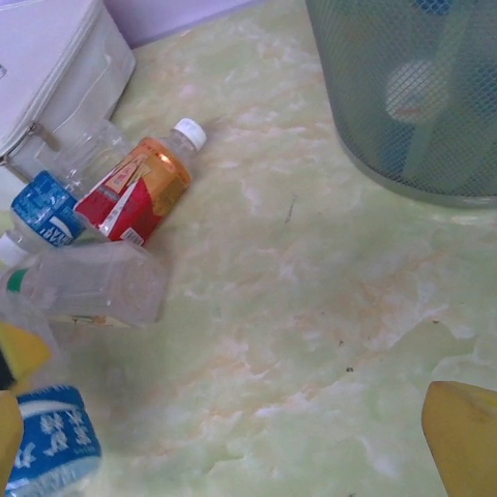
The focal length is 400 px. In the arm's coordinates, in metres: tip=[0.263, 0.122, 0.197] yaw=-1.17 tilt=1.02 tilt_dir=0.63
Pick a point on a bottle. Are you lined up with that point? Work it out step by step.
Bottle: at (138, 194)
Spot straight below the gripper: (331, 456)
Offset right in the picture ≈ -0.115 m
Offset up in the picture ≈ 0.194 m
Picture right, in the arm's axes = (cos(yaw), sin(yaw)) = (cos(-1.17), sin(-1.17)) = (0.390, -0.921)
Picture up, in the arm's axes = (-sin(yaw), cos(yaw)) = (0.921, 0.390)
Move = offset right * picture right + offset up * picture up = -0.115 * (0.390, -0.921) + 0.194 * (0.921, 0.390) = (0.134, 0.182) m
Goal = tip + move = (0.263, 0.122) + (0.134, 0.182) = (0.397, 0.304) m
Distance to move = sqrt(0.134^2 + 0.182^2) = 0.226 m
Lined up (within 0.02 m)? 0.226 >= 0.02, so no
